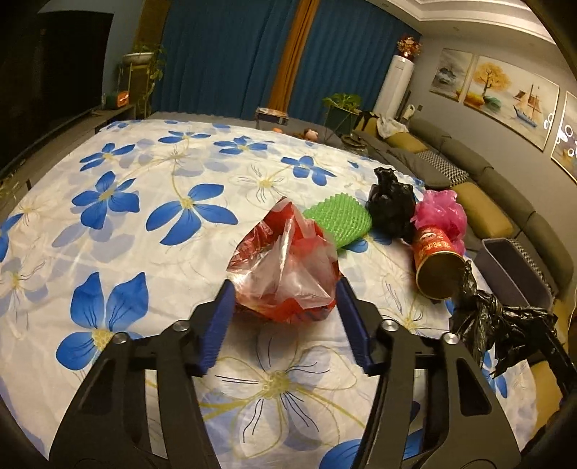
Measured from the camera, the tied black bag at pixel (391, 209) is 262 mm away.
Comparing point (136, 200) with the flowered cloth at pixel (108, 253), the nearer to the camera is the flowered cloth at pixel (108, 253).
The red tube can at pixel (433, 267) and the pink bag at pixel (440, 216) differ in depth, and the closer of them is the red tube can.
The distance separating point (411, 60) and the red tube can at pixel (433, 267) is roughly 3740 mm.
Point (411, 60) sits 2182 mm from the camera.
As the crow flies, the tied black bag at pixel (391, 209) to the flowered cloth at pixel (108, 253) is 319 mm.
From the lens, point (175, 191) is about 236 mm away.
